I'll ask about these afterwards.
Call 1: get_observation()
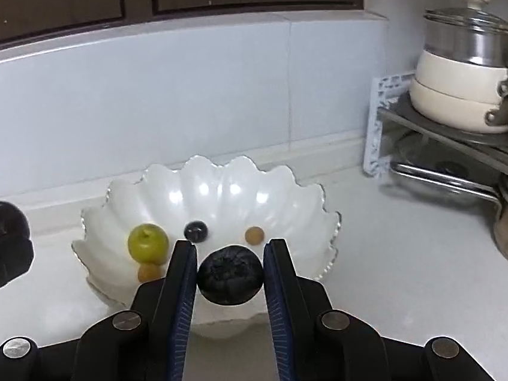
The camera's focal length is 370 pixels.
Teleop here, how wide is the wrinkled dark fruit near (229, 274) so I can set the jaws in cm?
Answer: 2.1
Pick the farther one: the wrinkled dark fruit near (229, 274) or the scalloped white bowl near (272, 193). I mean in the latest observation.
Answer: scalloped white bowl
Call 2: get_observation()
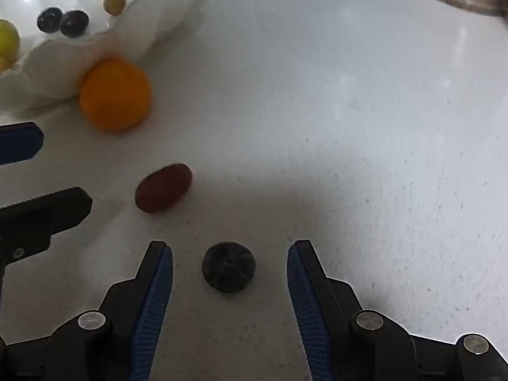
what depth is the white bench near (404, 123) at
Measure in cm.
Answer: 21.2
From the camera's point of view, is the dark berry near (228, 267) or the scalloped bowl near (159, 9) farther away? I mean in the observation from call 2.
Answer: scalloped bowl
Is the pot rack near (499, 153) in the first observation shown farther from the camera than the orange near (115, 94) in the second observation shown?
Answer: yes
